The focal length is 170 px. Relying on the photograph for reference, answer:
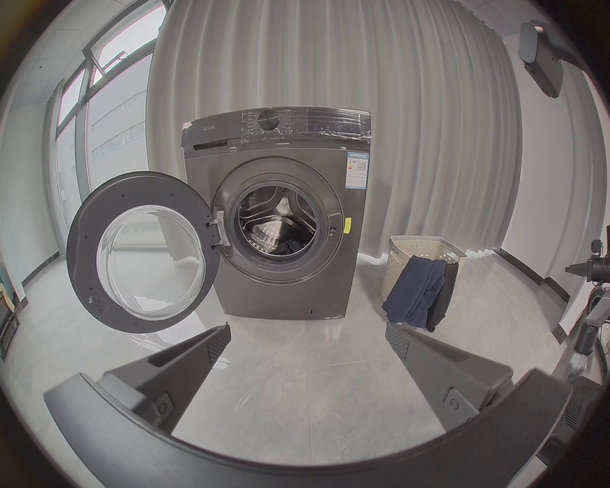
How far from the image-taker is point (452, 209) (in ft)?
3.415

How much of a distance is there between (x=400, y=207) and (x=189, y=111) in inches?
61.56

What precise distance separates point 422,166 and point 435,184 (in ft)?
0.600

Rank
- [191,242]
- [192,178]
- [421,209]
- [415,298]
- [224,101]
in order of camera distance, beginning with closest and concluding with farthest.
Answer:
1. [191,242]
2. [192,178]
3. [415,298]
4. [224,101]
5. [421,209]

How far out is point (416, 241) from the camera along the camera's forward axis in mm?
804

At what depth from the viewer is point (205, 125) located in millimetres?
384

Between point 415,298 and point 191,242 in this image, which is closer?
point 191,242

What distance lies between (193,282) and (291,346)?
0.465m

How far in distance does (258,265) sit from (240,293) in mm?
179

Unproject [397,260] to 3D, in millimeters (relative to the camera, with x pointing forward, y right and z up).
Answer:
(687, 423, -78)

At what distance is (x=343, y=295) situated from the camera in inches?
26.29

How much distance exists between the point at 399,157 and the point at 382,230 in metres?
0.511

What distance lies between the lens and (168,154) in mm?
809

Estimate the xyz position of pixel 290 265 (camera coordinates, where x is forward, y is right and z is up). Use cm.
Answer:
(60.5, -5.4, -8.2)

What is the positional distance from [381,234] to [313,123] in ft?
3.146

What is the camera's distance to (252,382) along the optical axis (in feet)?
1.535

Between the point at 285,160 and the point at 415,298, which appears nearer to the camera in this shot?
the point at 285,160

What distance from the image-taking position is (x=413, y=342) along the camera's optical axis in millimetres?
68

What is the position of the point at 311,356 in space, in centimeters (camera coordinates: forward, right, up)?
(58.0, 2.7, -45.3)

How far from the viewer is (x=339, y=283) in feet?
2.090

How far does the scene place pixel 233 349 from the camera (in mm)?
587

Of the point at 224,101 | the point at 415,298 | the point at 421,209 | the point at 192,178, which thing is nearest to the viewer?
the point at 192,178

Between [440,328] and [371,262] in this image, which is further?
[371,262]
